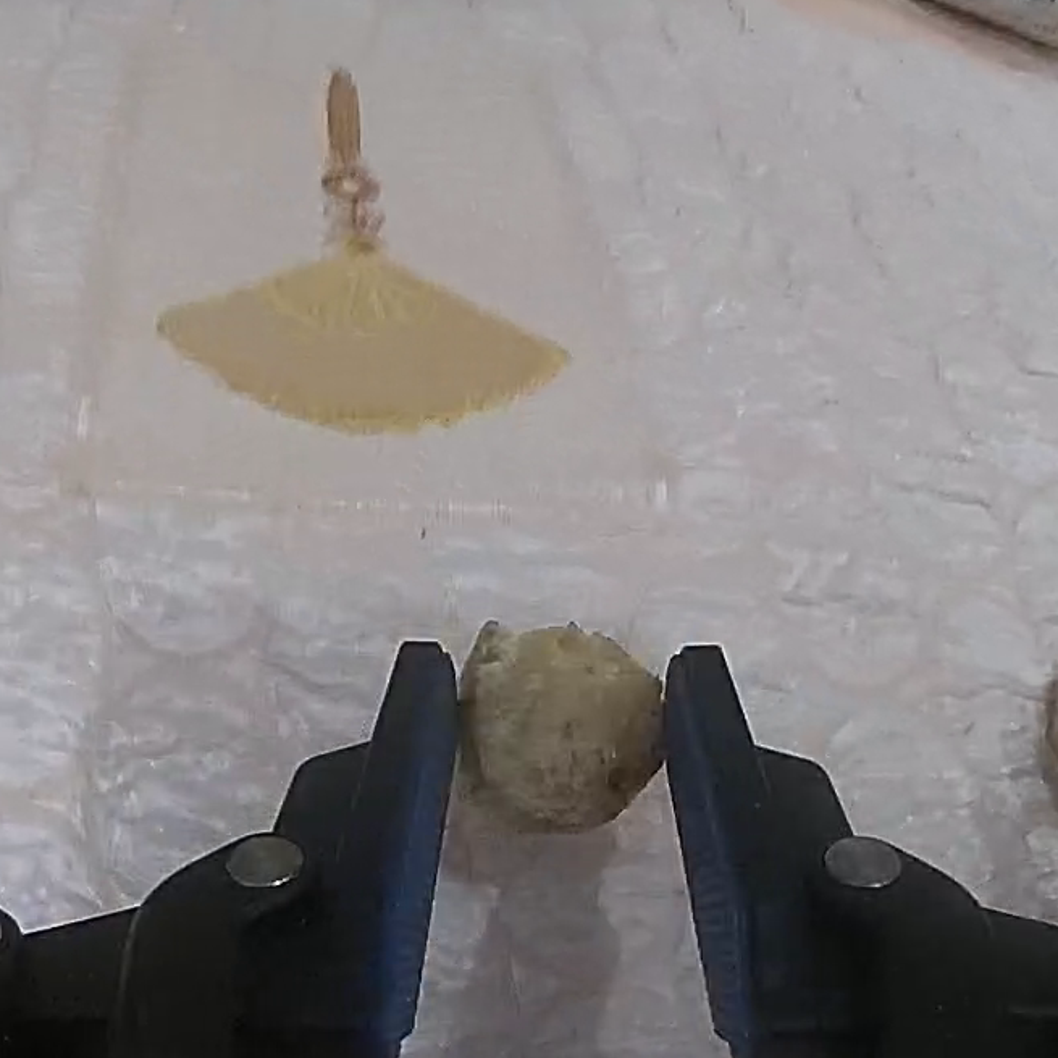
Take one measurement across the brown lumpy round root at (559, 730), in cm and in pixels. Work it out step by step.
Actual span ≈ 2.8 cm
Opposite edges: (556, 832), (564, 625)
Span in pixels = √((564 − 556)² + (832 − 625)²) = 207 px
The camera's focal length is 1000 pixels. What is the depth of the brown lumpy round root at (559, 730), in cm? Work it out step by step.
Depth = focal length × actual span ÷ span in pixels = 1000 × 2.8 ÷ 207 = 13.5 cm
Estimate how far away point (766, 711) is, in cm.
15.7
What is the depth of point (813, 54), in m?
0.27
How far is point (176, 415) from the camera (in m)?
0.17
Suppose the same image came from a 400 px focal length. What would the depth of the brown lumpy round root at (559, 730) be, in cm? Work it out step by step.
Depth = focal length × actual span ÷ span in pixels = 400 × 2.8 ÷ 207 = 5.4 cm
